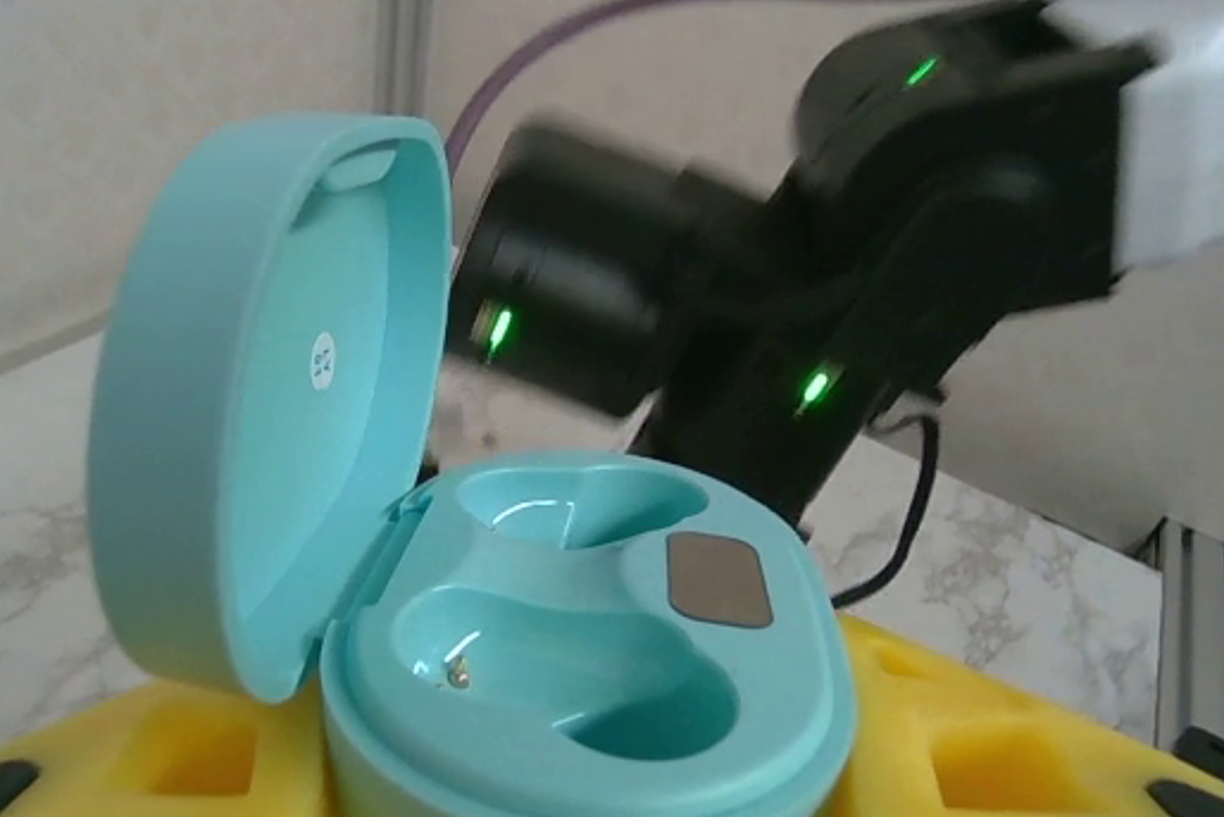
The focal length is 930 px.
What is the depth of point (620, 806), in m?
0.061
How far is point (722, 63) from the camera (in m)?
0.718
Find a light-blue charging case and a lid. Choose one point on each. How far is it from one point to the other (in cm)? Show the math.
Light-blue charging case: pixel (577, 651), depth ≈ 7.9 cm
Lid: pixel (229, 596), depth ≈ 6.5 cm
Offset across the image ≈ 2.6 cm
Depth offset = 7.9 - 6.5 = 1.4 cm
Distance = √(offset across the image² + depth offset²) = √(2.6² + 1.4²) = 3.0 cm
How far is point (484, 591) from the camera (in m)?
0.082
